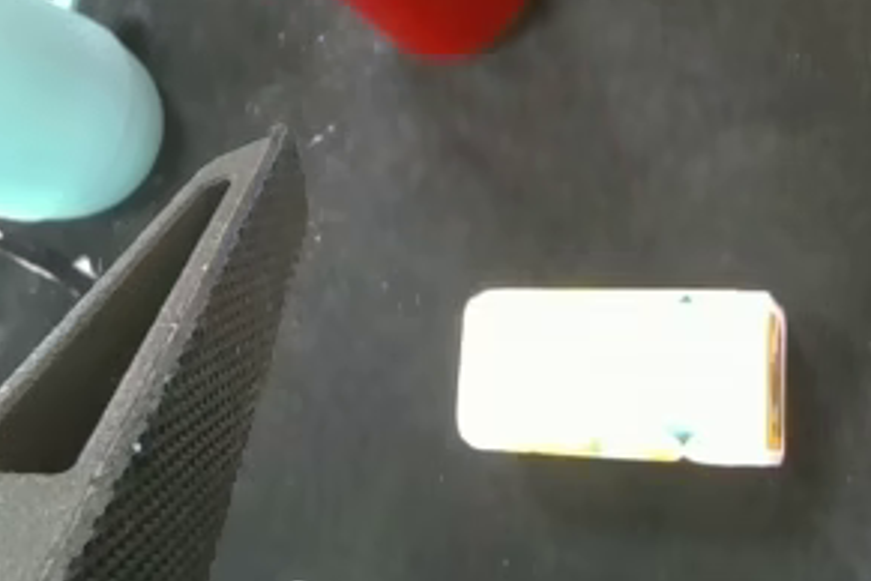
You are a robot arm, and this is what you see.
**Question:** Would a ruler show the carton at (621,381) as wider than 0.07m? Return a boolean.
**Answer:** false

**Question:** What is the maximum extent of the carton at (621,381)? A rough figure will do. Reply in plain English.
**Answer:** around 0.08m

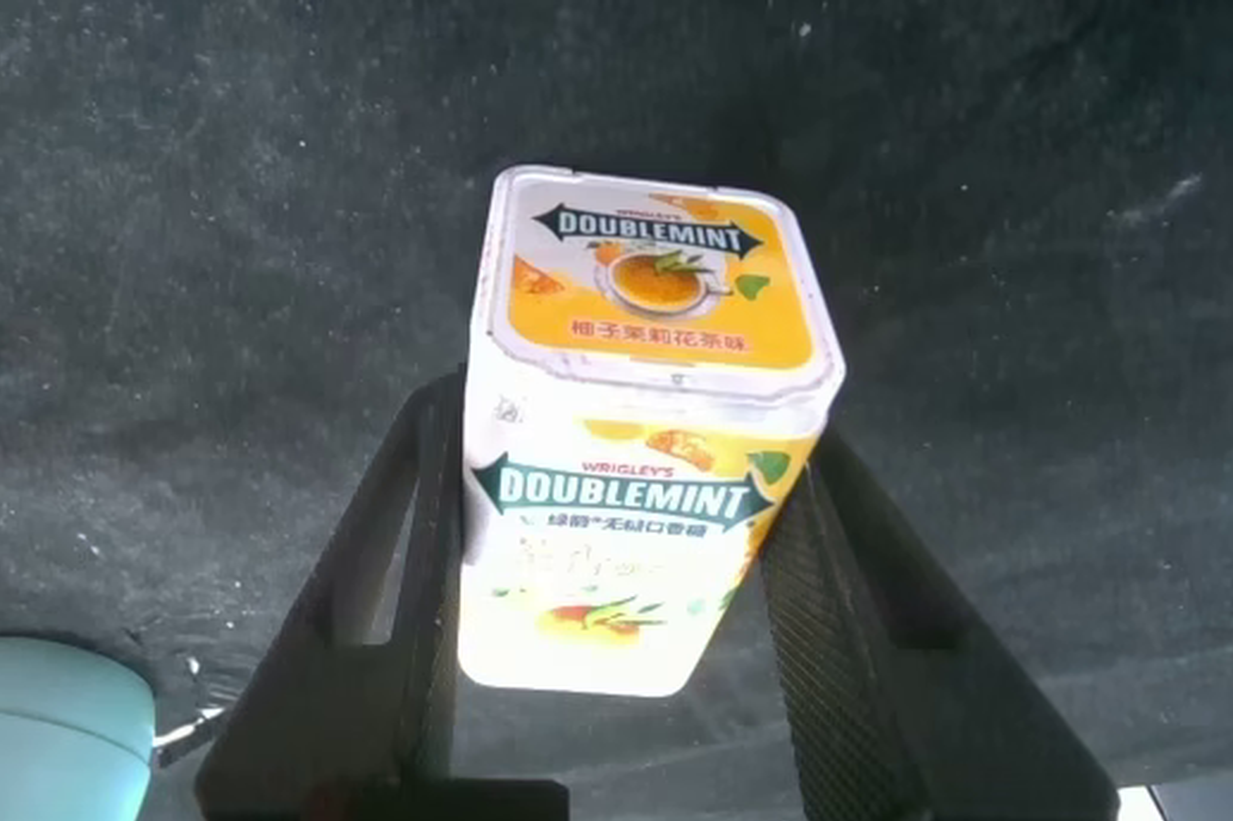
**Question:** Would a ruler show the yellow-and-white Doublemint box at (640,478) as wider than 0.06m? Return a boolean.
**Answer:** false

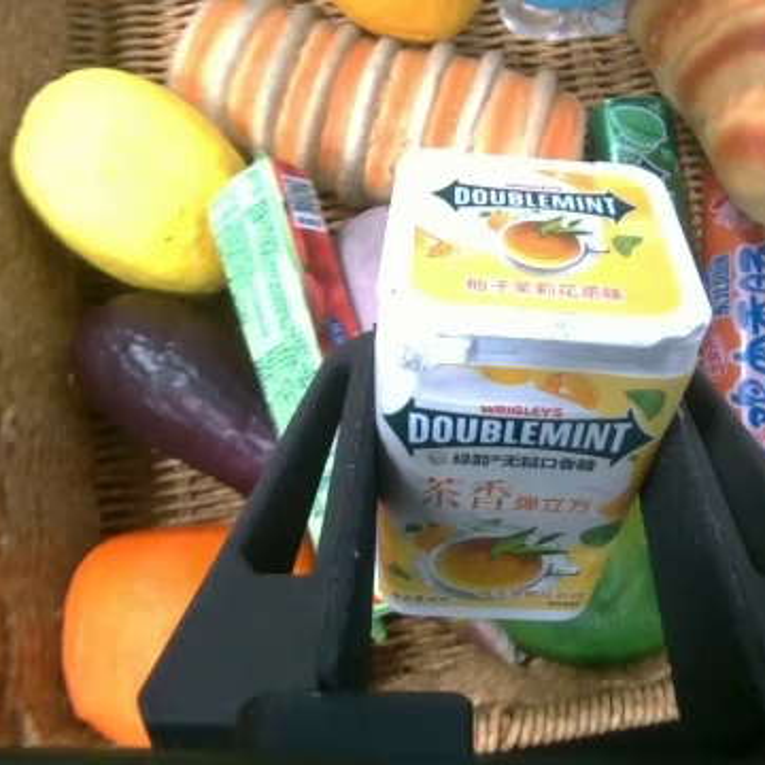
**Question:** Would a ruler show the Doublemint box at (536,394) as wider than 0.06m? Return a boolean.
**Answer:** false

